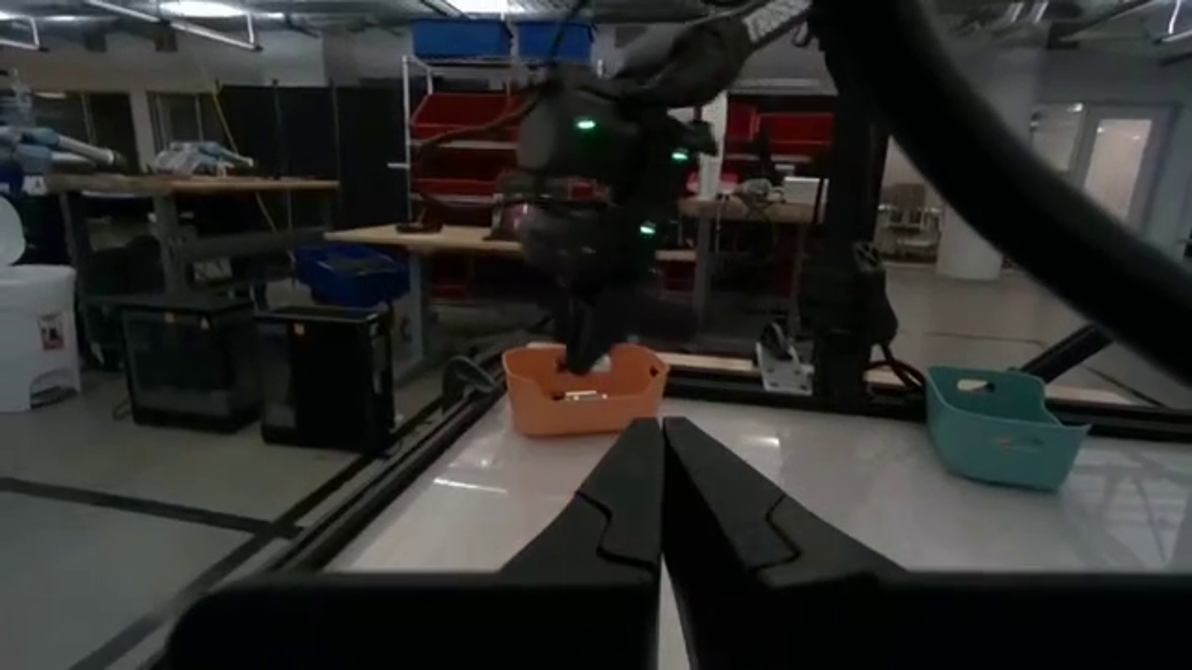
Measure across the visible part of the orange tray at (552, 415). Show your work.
Actual span ≈ 14.6 cm
Opposite edges: (510, 392), (664, 389)
Apparent span = √((664 - 510)² + (392 - 389)²) = 154 px
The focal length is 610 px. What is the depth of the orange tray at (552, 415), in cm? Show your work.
Depth = focal length × actual span / apparent span = 610 × 14.6 / 154 = 57.8 cm
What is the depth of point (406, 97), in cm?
371.6
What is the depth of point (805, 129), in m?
3.499
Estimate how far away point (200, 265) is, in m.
3.390
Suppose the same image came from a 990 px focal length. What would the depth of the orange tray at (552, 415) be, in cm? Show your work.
Depth = focal length × actual span / apparent span = 990 × 14.6 / 154 = 93.9 cm
